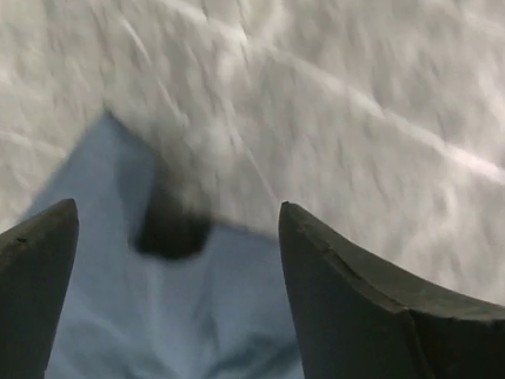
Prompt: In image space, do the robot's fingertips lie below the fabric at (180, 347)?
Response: no

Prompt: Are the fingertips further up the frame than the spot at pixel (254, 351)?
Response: yes

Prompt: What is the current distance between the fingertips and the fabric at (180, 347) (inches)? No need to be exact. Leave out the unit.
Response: 5

